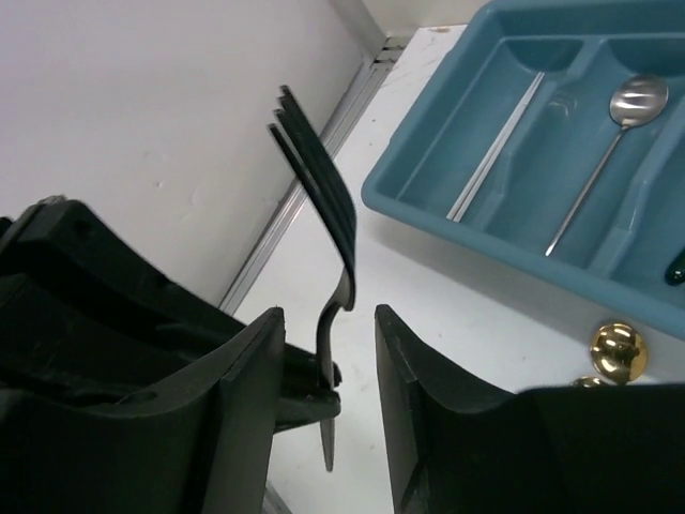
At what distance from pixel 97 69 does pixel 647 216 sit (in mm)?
658

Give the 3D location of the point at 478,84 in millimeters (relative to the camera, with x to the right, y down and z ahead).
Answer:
(165, -216, 516)

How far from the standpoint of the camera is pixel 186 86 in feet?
2.102

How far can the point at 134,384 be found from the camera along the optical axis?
5.10 inches

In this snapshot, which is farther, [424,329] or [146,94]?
[146,94]

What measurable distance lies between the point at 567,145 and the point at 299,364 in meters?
0.404

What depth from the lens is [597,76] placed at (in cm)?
43.7

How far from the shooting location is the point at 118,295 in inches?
5.56

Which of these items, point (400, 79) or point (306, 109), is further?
point (306, 109)

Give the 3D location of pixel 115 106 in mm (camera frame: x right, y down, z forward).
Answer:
(-321, -215, 586)

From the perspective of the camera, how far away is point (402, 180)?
0.501m

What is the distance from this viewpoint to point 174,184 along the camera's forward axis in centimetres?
67.7

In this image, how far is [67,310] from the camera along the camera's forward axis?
123 mm

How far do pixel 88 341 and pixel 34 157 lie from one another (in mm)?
555

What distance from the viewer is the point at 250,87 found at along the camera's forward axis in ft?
2.323

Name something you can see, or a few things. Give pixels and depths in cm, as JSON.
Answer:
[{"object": "silver spoon", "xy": [632, 102], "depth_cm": 42.3}]

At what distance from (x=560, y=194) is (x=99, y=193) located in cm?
60.5

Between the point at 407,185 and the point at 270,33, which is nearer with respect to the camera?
the point at 407,185
